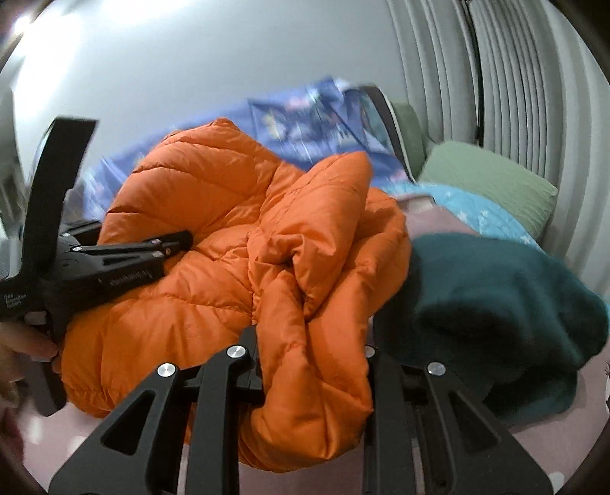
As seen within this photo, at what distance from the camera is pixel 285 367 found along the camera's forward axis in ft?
0.22

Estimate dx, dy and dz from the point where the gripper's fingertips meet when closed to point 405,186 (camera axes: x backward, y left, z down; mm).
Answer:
(-591, -347, -250)

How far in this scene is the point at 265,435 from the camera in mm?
60

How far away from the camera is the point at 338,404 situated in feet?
0.20

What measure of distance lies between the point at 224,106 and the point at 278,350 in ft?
3.54

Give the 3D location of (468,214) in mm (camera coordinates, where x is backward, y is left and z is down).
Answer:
(-438, -382, -80)

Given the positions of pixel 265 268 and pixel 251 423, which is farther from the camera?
pixel 265 268

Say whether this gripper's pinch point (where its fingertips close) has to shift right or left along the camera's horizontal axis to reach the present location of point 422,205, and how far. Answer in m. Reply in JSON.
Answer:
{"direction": "right", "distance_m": 0.286}

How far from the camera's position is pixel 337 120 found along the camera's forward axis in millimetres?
792

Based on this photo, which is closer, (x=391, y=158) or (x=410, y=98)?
(x=391, y=158)

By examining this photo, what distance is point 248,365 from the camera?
0.250 ft

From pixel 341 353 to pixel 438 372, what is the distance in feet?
0.12

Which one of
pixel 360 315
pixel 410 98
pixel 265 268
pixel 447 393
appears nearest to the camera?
pixel 447 393

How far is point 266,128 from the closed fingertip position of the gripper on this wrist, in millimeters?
839

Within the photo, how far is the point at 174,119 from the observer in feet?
2.72

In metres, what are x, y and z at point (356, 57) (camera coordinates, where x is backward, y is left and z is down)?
(-0.851, -0.268, -0.957)

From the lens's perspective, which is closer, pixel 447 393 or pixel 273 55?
pixel 447 393

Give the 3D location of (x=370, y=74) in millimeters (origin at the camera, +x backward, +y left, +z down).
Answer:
(-901, -342, -879)

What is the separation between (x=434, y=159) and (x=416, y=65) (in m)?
0.58

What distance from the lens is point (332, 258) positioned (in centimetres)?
9.0

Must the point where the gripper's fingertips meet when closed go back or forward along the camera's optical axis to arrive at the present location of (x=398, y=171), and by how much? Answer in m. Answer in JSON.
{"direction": "forward", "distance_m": 0.687}

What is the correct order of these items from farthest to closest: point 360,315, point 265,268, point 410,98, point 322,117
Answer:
point 410,98
point 322,117
point 265,268
point 360,315

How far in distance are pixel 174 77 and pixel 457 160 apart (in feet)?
4.05

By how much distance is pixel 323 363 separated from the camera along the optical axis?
73 millimetres

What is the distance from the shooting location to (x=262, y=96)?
31.51 inches

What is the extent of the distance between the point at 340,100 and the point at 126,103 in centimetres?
103.0

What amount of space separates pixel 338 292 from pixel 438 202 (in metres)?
0.55
